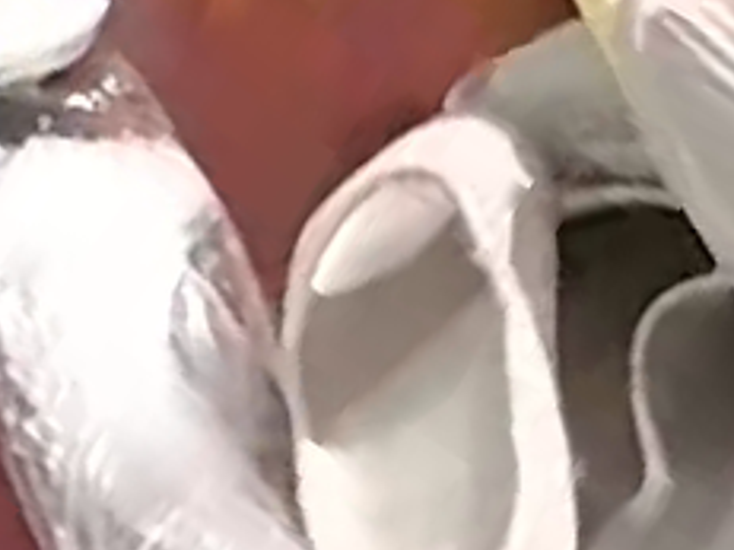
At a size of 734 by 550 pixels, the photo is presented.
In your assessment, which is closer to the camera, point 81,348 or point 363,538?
point 363,538

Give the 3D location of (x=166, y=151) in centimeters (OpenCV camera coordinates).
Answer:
(-8.7, -5.4, 78.2)

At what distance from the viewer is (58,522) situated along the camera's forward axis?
0.63 m

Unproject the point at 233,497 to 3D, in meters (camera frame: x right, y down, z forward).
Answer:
(-0.046, 0.076, 0.615)

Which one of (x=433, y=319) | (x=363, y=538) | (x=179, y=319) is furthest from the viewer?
(x=179, y=319)

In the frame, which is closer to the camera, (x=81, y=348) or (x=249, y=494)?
(x=249, y=494)

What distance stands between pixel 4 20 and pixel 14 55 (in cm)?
2.0

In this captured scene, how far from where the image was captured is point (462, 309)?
0.63 m

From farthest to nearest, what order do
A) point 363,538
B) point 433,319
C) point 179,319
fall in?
point 179,319 → point 433,319 → point 363,538

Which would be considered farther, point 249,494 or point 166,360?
point 166,360

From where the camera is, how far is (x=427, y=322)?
64.5 centimetres

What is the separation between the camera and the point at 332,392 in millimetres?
649

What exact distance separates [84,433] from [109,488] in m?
0.03

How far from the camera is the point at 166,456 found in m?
0.64

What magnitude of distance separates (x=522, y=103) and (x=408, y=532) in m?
0.23

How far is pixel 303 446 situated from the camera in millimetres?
622

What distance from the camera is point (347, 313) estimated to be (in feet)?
2.21

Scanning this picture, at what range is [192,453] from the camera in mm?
640

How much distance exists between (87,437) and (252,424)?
6.4 centimetres

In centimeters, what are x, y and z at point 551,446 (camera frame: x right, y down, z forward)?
(5.5, 5.2, 55.2)

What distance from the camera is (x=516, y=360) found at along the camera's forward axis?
57.1 centimetres

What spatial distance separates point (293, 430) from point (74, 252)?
0.510 ft

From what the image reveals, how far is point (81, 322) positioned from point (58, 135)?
10.4cm
